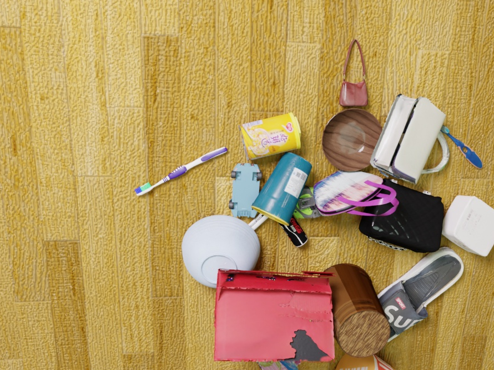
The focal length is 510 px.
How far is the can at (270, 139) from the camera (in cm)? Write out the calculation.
Opposite edges: (243, 143), (300, 129)
Physical size ≈ 10.7 cm
Size in the image = √((300 − 243)² + (143 − 129)²) = 59 px
Distance from the camera = focal length × physical size ÷ size in the image = 510 × 10.7 ÷ 59 = 92.5 cm
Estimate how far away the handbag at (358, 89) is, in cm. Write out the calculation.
Opposite edges: (353, 39), (353, 106)
Physical size ≈ 12.4 cm
Size in the image = 106 − 39 = 67 px
Distance from the camera = focal length × physical size ÷ size in the image = 510 × 12.4 ÷ 67 = 94.4 cm
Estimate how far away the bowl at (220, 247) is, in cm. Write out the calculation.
Opposite edges: (181, 250), (260, 250)
Physical size ≈ 14.8 cm
Size in the image = 260 − 181 = 79 px
Distance from the camera = focal length × physical size ÷ size in the image = 510 × 14.8 ÷ 79 = 95.5 cm
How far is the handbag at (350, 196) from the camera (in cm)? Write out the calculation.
Opposite edges: (313, 193), (396, 193)
Physical size ≈ 15.1 cm
Size in the image = 396 − 313 = 83 px
Distance from the camera = focal length × physical size ÷ size in the image = 510 × 15.1 ÷ 83 = 92.8 cm
